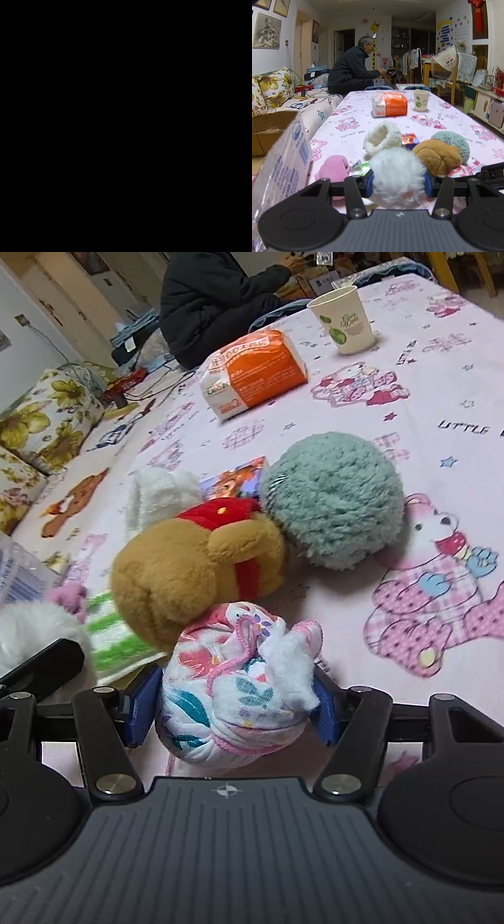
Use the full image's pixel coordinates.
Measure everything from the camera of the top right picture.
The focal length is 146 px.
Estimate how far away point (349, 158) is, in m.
0.252
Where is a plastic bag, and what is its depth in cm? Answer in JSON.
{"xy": [282, 168], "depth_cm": 11.5}
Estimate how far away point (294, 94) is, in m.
1.123
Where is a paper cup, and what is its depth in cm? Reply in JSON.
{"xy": [421, 101], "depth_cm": 47.3}
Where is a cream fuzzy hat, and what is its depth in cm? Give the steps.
Position in the image: (382, 136)
Endpoints: (363, 143), (400, 130)
Span in the image = √((400 - 363)² + (143 - 130)²) = 39 px
Actual span ≈ 6.7 cm
Distance = focal length × actual span / span in the image = 146 × 6.7 / 39 = 25.1 cm
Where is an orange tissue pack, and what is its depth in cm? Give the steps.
Position in the image: (390, 104)
Endpoints: (371, 104), (407, 102)
Span in the image = √((407 - 371)² + (104 - 102)²) = 36 px
Actual span ≈ 10.9 cm
Distance = focal length × actual span / span in the image = 146 × 10.9 / 36 = 44.2 cm
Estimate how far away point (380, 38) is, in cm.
293.3
